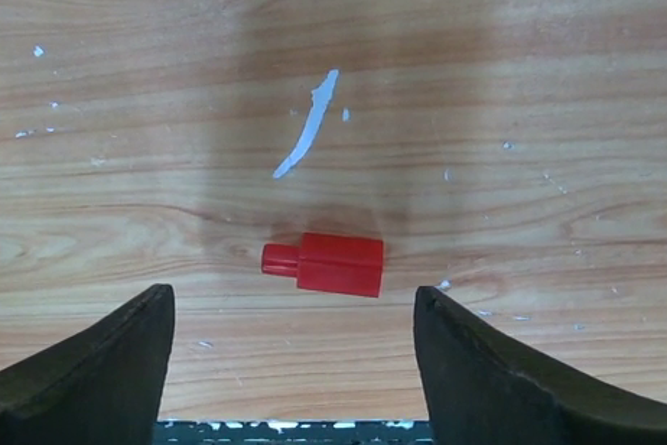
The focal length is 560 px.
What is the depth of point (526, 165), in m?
0.14
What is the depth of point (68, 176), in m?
0.16
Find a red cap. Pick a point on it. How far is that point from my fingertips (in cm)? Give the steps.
Where the fingertips would meet: pixel (273, 298), depth: about 14.9 cm
Red cap: pixel (328, 263), depth: about 15.5 cm
Ahead = object depth - fingertip depth = 15.5 - 14.9 = 0.6 cm
Right of the fingertips: about 1.5 cm
Down from the fingertips: about -0.9 cm
Straight-line distance = sqrt(ahead^2 + right^2 + down^2) = sqrt(0.6^2 + 1.5^2 + (-0.9)^2) = 1.8 cm
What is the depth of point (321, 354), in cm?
18.6
